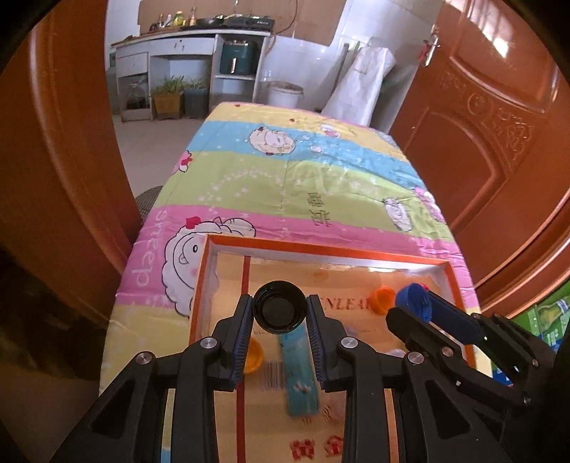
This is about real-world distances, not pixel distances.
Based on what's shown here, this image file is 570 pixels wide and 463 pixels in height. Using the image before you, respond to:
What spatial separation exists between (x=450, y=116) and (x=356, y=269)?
31.01 inches

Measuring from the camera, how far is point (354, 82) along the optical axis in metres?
1.072

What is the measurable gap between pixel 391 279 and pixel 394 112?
4.329 ft

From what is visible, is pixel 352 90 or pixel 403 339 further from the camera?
pixel 352 90

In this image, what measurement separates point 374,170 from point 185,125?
1.515 m

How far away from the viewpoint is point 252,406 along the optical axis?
136mm

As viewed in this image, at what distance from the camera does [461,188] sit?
0.533m

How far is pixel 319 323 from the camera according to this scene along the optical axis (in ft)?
0.307

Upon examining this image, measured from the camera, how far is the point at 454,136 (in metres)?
0.531

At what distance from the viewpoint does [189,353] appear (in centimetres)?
7.1

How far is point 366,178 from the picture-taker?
1.156 ft

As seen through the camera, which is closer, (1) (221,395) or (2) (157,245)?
(1) (221,395)

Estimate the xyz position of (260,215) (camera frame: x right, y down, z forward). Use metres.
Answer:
(-0.024, -0.033, 0.255)

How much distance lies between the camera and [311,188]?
30.3cm

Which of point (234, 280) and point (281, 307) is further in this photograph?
point (234, 280)

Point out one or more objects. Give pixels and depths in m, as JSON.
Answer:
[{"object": "striped cartoon-sheep cloth", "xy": [302, 177], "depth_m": 0.314}, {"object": "black bottle cap", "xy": [280, 312], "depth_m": 0.119}, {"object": "blue strip", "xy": [299, 374], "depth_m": 0.149}, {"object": "orange-rimmed shallow box", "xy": [320, 249], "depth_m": 0.207}]

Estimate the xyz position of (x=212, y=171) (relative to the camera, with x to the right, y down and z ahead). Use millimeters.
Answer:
(-98, -103, 290)

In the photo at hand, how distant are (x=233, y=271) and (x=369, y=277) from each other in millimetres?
146
